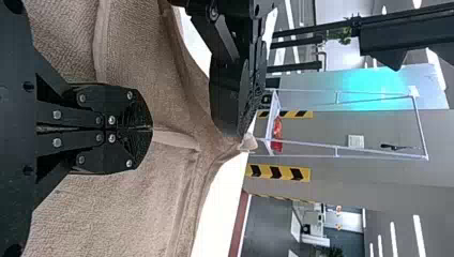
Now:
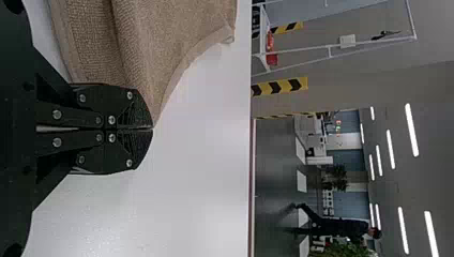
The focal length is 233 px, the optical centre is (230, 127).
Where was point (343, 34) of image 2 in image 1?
[352, 133]
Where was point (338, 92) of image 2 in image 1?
[342, 191]
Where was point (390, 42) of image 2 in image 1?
[400, 156]
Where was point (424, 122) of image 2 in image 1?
[433, 227]
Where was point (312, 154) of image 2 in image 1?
[307, 232]
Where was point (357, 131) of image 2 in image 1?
[358, 212]
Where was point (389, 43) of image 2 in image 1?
[398, 157]
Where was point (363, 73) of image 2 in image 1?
[370, 180]
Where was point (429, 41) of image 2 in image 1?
[442, 162]
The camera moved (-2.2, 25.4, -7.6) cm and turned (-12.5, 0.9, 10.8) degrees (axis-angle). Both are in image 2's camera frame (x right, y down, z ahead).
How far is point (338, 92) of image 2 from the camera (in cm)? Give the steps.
Same point in image 1: (342, 191)
Lens distortion: small
Without the rotation = (342, 191) rotated by (12.5, -0.9, -10.8) degrees = (340, 118)
Parallax in y = 118 - 92 = 26 px
Pixels from centre = 118 - 127 = -9 px
Depth = (focal length · move down - pixels from centre · move ahead) / parallax = (233 · 25.4 - (-9) · (-7.6)) / 26 = (5918.2 - 68.4) / 26 = 5849.8 / 26 = 225.0 cm
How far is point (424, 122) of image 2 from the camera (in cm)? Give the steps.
Same point in image 1: (433, 227)
Lens distortion: small
Without the rotation = (433, 227) rotated by (12.5, -0.9, -10.8) degrees = (427, 135)
Parallax in y = 135 - 122 = 13 px
Pixels from centre = 135 - 127 = 8 px
Depth = (focal length · move down - pixels from centre · move ahead) / parallax = (233 · 25.4 - 8 · (-7.6)) / 13 = (5918.2 - (-60.8)) / 13 = 5979 / 13 = 459.9 cm
